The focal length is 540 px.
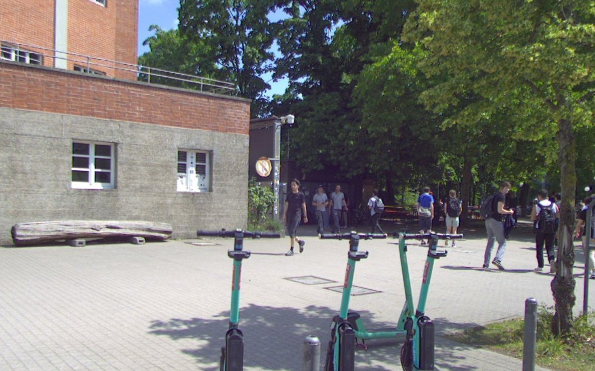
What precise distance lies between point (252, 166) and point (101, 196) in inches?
257

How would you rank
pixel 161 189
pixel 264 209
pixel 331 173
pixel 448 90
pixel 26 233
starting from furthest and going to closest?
pixel 331 173 > pixel 264 209 > pixel 161 189 > pixel 26 233 > pixel 448 90

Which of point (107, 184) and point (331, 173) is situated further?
point (331, 173)

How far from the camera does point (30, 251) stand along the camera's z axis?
35.6 ft

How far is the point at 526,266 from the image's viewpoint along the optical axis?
41.6 feet

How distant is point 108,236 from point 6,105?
3.77 metres

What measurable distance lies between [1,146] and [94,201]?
2469 mm

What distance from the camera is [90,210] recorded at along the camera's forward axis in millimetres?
13268

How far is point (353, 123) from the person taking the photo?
26888 mm

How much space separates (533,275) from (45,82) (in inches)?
462

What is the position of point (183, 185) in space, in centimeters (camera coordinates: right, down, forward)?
(-331, 0, 1529)

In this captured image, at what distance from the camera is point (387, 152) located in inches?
944

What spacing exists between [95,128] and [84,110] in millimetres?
493

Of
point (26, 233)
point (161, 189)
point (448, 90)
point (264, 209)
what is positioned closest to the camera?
point (448, 90)

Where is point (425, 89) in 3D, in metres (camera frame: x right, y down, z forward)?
(1.52, -1.11, 6.60)

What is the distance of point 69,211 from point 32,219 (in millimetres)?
900

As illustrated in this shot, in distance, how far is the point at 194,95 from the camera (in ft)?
50.2

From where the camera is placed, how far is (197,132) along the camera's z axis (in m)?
15.3

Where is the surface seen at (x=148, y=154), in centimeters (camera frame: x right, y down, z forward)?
(-405, -80, 1436)

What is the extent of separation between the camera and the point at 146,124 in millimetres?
14279

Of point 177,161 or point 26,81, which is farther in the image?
point 177,161

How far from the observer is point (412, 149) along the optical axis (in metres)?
27.1
